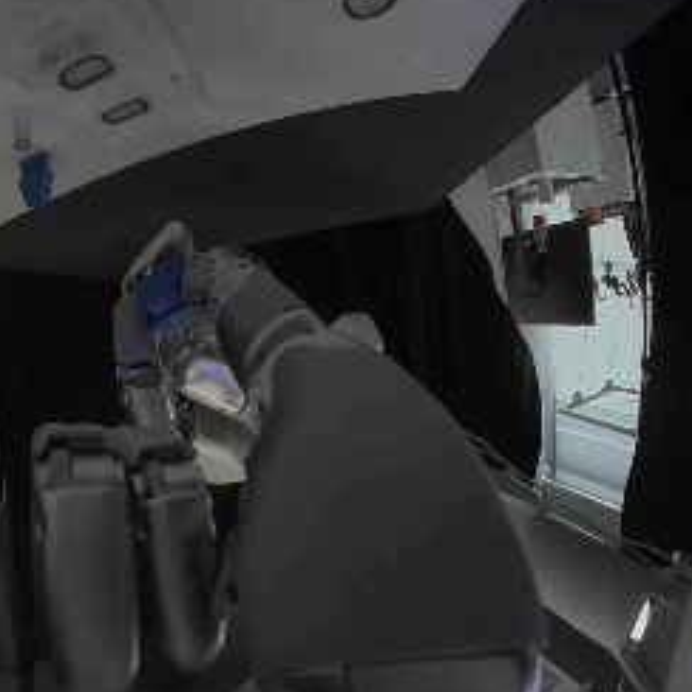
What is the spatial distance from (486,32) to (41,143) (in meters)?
0.249

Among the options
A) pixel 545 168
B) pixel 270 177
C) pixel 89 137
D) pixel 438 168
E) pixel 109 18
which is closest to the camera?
pixel 109 18

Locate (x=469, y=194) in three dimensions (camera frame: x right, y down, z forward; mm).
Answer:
(543, -512, 1594)

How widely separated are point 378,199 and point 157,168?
0.339 meters

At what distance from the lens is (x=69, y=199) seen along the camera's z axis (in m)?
0.248

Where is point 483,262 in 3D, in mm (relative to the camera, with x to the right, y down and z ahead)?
(555, -265, 1504)

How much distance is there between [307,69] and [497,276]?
1.611 meters

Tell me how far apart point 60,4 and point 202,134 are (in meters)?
0.143

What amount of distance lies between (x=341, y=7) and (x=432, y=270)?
1.322m

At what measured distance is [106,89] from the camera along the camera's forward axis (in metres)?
0.135

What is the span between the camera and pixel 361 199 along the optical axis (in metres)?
0.518

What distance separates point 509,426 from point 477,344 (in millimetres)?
289

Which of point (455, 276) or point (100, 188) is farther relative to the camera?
point (455, 276)

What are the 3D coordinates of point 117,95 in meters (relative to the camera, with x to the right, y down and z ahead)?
(-0.100, -0.099, 0.143)

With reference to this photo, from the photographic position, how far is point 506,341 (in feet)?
4.924

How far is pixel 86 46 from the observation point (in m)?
0.107

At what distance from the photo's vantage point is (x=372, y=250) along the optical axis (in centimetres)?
131.6

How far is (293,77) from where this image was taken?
190 mm

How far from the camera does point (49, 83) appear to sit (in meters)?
0.112

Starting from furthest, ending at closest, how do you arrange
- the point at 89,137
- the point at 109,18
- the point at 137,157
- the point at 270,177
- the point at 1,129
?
the point at 270,177 → the point at 137,157 → the point at 89,137 → the point at 1,129 → the point at 109,18

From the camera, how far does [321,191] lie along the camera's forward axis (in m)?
0.442

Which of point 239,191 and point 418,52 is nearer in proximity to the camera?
point 418,52

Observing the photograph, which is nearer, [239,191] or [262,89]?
[262,89]
